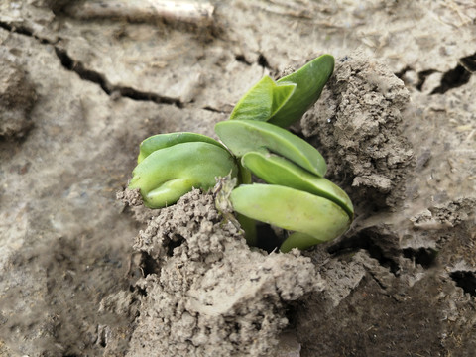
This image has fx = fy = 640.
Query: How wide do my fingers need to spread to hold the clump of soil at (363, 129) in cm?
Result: Roughly 1.6 centimetres
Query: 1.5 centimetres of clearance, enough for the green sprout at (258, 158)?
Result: No
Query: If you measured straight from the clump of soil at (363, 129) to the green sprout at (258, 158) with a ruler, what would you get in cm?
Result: Roughly 2.2 centimetres
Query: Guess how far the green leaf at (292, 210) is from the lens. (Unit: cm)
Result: Roughly 9.2 centimetres
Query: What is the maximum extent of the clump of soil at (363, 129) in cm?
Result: Roughly 2.6 centimetres
